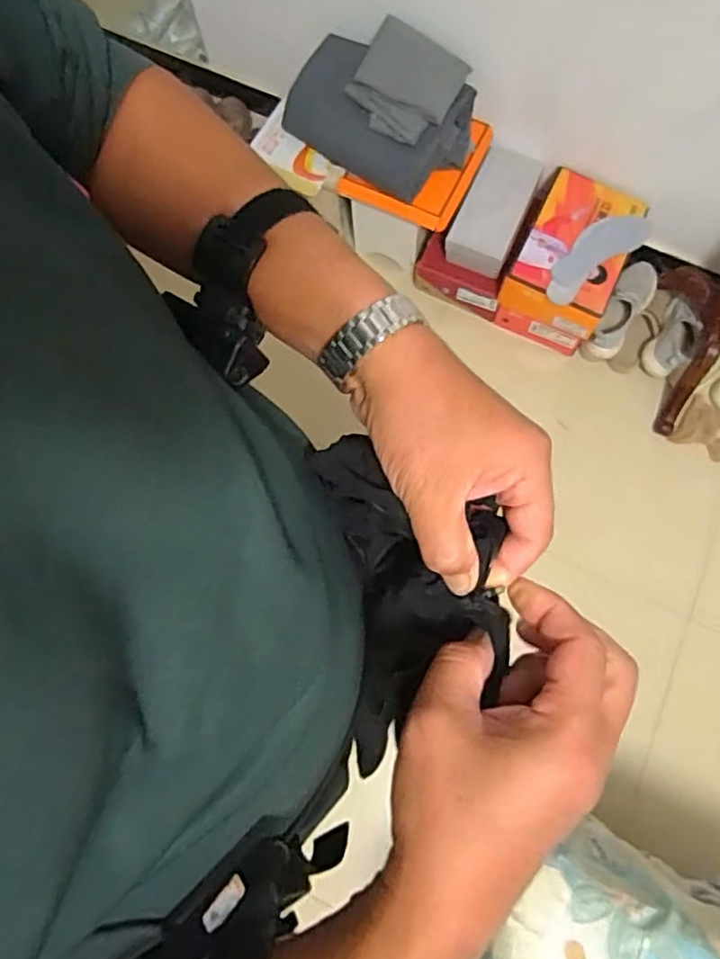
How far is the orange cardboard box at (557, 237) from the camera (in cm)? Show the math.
Edges: (608, 185), (534, 342)
True span ≈ 40.1 cm
Apparent span = √((608 − 534)² + (342 − 185)²) = 174 px
Focal length ≈ 650 px
Depth = focal length × true span ÷ apparent span = 650 × 40.1 ÷ 174 = 149.8 cm
